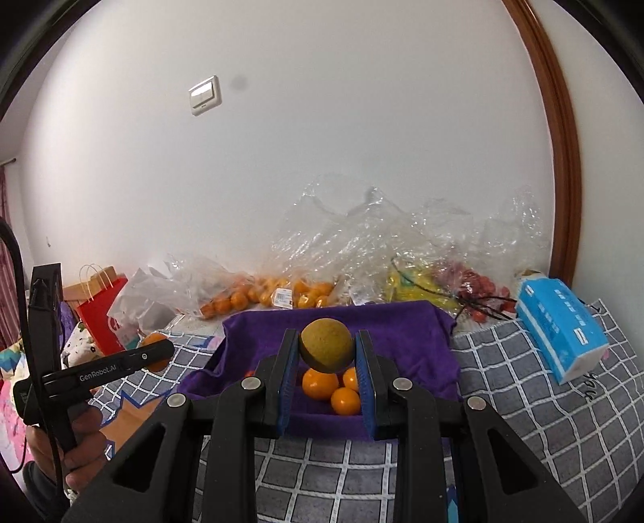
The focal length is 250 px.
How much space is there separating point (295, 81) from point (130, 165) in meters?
0.576

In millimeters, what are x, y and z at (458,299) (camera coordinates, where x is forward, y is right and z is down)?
(363, 213, 42)

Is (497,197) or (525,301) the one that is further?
(497,197)

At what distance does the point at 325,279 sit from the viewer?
1.586 ft

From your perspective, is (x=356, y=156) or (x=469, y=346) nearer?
(x=469, y=346)

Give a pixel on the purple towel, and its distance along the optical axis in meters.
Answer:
(403,334), 0.354 meters

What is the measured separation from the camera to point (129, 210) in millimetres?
608

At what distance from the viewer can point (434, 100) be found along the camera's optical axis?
14.23 inches

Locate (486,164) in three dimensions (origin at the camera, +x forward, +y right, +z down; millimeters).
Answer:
(391, 322, -222)

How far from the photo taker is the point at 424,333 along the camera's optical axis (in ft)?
1.082

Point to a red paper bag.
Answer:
(101, 318)

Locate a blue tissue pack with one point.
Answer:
[560,334]

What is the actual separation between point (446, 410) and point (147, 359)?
224 mm

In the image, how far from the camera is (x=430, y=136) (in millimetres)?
397

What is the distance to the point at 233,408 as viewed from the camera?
0.198 ft

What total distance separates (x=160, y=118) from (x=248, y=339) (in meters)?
0.637

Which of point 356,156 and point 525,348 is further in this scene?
point 356,156

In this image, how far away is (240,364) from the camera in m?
0.354

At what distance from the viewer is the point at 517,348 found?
0.828 ft

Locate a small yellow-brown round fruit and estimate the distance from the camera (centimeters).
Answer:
[327,349], 10.7 centimeters

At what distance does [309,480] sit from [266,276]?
1.350ft
